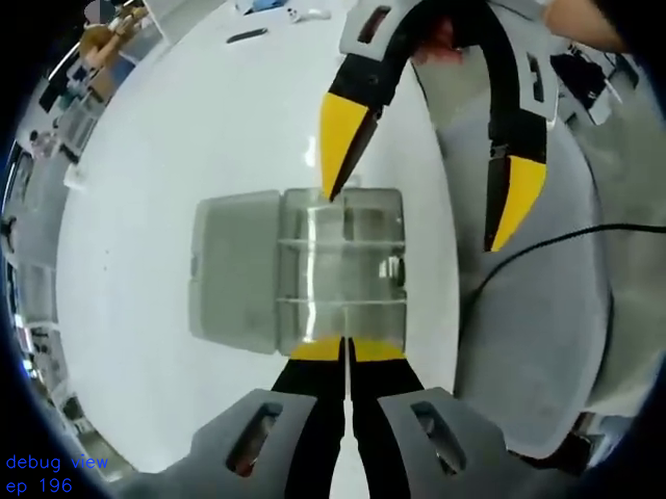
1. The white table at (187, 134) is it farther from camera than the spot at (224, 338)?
yes
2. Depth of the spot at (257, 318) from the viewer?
205 millimeters
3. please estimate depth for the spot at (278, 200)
218 millimeters
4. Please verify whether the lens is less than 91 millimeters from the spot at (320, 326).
no
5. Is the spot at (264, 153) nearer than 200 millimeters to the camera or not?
no
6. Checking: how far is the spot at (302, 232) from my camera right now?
248 millimeters
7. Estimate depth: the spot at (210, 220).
231 millimeters
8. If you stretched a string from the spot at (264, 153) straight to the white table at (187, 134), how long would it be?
180 millimeters
